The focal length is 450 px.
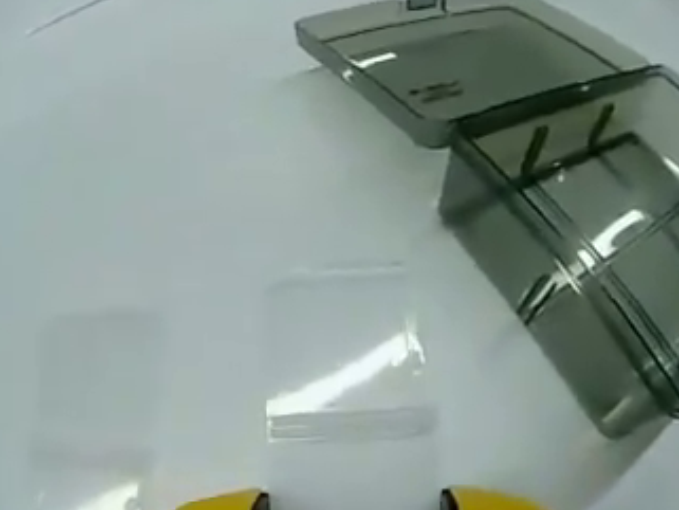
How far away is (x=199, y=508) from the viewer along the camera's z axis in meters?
0.09

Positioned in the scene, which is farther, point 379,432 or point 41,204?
point 41,204

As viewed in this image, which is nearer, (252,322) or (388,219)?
(252,322)

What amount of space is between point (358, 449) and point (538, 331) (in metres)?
0.07

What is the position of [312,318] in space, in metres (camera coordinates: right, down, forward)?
(-0.009, 0.021, 0.150)

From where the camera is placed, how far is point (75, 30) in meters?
0.30

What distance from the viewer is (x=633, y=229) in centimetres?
17.0

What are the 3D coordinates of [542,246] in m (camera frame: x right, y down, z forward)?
(0.058, -0.003, 0.118)

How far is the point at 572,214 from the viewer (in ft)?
0.57

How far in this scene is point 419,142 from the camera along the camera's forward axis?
156 mm

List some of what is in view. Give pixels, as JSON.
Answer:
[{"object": "clear divider", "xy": [343, 354]}]

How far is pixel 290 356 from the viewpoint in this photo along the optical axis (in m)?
0.14

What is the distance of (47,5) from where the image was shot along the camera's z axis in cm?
35.5

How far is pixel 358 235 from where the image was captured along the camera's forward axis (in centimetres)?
16.9

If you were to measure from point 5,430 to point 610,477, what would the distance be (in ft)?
0.72

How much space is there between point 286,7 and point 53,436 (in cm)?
29.3

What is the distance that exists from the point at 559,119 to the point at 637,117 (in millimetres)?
75

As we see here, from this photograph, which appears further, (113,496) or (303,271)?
(303,271)
